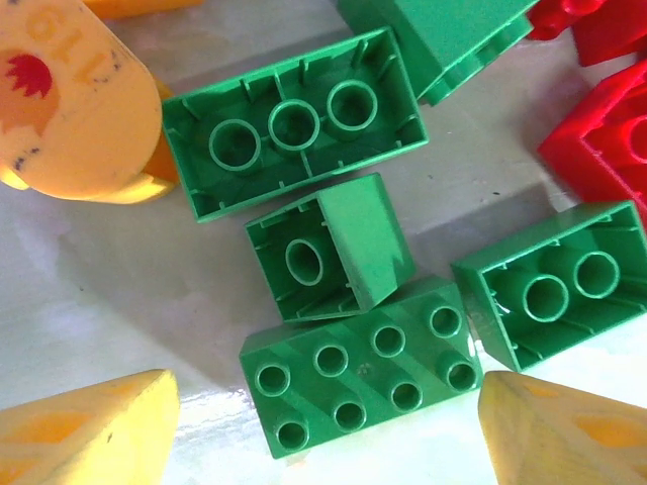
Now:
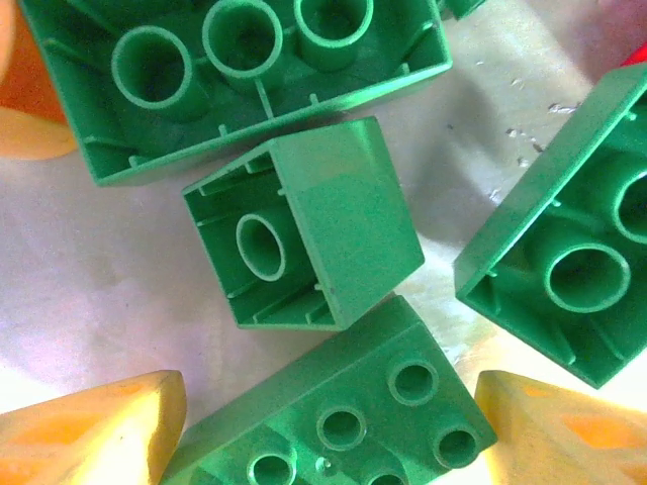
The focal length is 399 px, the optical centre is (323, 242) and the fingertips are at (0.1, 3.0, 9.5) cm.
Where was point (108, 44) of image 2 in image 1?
[201, 131]
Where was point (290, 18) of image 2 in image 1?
[323, 111]
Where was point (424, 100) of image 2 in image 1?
[411, 159]
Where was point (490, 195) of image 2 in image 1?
[462, 224]
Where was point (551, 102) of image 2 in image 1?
[501, 159]
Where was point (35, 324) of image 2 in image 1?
[124, 327]
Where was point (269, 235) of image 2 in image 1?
[311, 253]
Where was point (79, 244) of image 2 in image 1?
[161, 266]
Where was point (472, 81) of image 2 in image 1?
[445, 145]
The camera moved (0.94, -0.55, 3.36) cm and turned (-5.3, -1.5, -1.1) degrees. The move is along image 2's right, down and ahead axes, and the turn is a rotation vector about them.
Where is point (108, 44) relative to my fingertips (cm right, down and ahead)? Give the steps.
In image 1: (201, 131)
Lens distortion: small
Corrected for the turn = (201, 131) rotated by (5.3, 1.5, 1.1) degrees = (211, 89)
Shift in x = 211 - 108 = 103 px
Pixels from centre = 211 - 323 = -112 px
Depth = (focal length * move right - pixels from centre * move ahead) / shift = (399 * 0.94 - (-112) * 3.36) / 103 = (375.06 - (-376.32)) / 103 = 751.38 / 103 = 7.3 cm
Right of the camera = (x - centre x) * depth / focal length = (108 - 323) * 7.3 / 399 = -3.9 cm
Down from the camera = (y - centre y) * depth / focal length = (44 - 242) * 7.3 / 399 = -3.6 cm
Offset = (right, down, depth) - fingertips = (-3.9, -3.6, 7.3) - (0.1, 3.0, 9.5) = (-4.0, -6.6, -2.2) cm
Would the fingertips close on that exact spot? no
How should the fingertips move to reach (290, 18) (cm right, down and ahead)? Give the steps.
In image 1: (323, 111)
Lens distortion: small
Corrected for the turn = (323, 111) rotated by (5.3, 1.5, 1.1) degrees = (337, 69)
Shift in y = 69 - 18 = 51 px
Pixels from centre = 69 - 242 = -173 px
Depth = (focal length * move down - pixels from centre * move ahead) / shift = (399 * (-0.55) - (-173) * 3.36) / 51 = (-219.45 - (-581.28)) / 51 = 361.83 / 51 = 7.1 cm
Right of the camera = (x - centre x) * depth / focal length = (290 - 323) * 7.1 / 399 = -0.6 cm
Down from the camera = (y - centre y) * depth / focal length = (18 - 242) * 7.1 / 399 = -4.0 cm
Offset = (right, down, depth) - fingertips = (-0.6, -4.0, 7.1) - (0.1, 3.0, 9.5) = (-0.7, -7.0, -2.4) cm
Would the fingertips close on that exact spot? no
